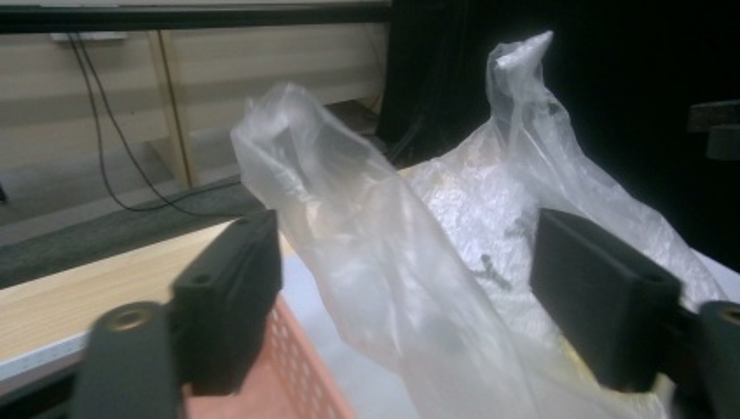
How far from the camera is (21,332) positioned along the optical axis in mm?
307

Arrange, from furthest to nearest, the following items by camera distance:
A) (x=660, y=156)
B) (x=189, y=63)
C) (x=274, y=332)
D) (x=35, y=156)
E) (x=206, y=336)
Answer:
(x=189, y=63), (x=35, y=156), (x=660, y=156), (x=274, y=332), (x=206, y=336)

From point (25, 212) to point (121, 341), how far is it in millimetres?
1710

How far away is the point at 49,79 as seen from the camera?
1027 mm

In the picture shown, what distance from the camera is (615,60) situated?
100.6 centimetres

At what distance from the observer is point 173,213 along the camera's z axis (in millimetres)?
1399

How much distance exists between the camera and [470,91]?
1.457 m

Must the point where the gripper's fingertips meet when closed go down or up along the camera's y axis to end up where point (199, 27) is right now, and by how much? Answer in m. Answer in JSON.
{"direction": "up", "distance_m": 0.425}

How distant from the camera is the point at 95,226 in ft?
4.263

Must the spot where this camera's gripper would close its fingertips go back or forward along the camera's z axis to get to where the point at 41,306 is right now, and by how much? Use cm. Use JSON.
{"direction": "forward", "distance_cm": 21.4}

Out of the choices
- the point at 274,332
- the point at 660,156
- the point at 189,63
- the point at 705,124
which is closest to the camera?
the point at 274,332

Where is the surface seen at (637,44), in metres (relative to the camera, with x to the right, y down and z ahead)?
(0.689, -0.420, 0.958)

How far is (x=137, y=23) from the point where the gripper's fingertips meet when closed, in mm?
925

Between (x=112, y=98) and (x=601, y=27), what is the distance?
4.772ft

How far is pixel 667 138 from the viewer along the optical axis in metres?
0.931

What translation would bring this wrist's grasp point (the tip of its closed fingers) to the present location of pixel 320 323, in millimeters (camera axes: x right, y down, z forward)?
(-52, 93, 215)

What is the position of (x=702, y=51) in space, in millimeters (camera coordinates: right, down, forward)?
(752, -354, 845)

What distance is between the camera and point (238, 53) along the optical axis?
53.47 inches

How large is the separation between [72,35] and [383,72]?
120.7 cm

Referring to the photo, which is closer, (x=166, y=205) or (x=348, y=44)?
(x=166, y=205)

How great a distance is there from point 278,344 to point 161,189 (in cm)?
144.8

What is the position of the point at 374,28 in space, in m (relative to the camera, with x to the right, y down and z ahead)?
(0.026, -0.792, 1.656)

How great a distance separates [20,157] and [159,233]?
42.9 centimetres

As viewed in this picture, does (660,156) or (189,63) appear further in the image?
(189,63)

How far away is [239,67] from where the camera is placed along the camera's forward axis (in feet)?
4.569

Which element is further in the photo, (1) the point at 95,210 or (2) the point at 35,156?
(1) the point at 95,210

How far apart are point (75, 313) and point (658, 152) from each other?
1.201 meters
